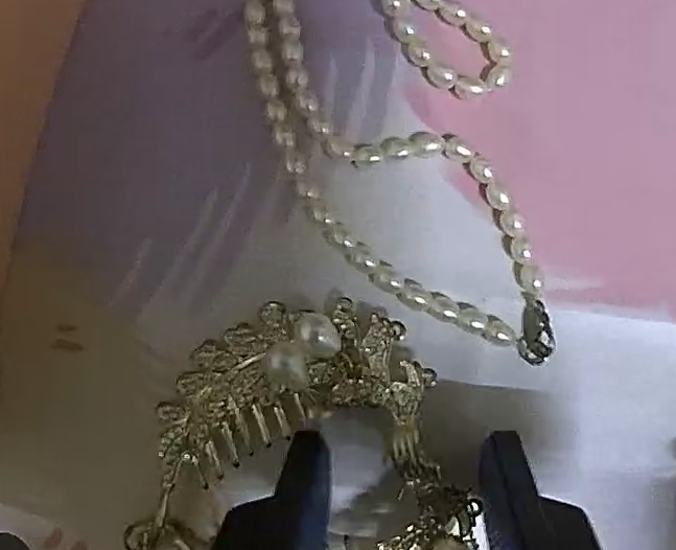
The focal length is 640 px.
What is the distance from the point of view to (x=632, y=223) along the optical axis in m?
0.127

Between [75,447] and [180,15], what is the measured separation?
0.343 ft

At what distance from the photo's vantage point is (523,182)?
13.1 cm

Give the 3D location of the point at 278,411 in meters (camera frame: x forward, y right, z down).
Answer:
(0.130, -0.012, 0.028)

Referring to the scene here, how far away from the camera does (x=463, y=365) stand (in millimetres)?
128

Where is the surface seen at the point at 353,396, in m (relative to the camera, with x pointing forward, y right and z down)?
(0.128, 0.003, 0.024)

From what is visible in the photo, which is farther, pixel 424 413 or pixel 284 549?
pixel 424 413

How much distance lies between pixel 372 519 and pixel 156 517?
0.048 metres

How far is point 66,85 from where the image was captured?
0.147m

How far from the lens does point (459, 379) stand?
128 mm

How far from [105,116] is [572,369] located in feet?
0.395

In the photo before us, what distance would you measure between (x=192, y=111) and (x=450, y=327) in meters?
0.075

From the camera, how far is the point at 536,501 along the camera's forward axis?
0.312ft

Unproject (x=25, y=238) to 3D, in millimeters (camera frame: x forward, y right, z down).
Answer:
(144, -76, -9)

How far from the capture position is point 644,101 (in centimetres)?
13.0

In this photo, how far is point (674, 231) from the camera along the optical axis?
0.413 ft

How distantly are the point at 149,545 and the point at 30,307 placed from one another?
2.43 inches

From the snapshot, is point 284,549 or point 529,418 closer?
point 284,549

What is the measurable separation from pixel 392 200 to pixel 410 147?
1.2 cm

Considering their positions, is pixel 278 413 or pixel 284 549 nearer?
pixel 284 549

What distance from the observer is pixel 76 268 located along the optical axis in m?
0.141
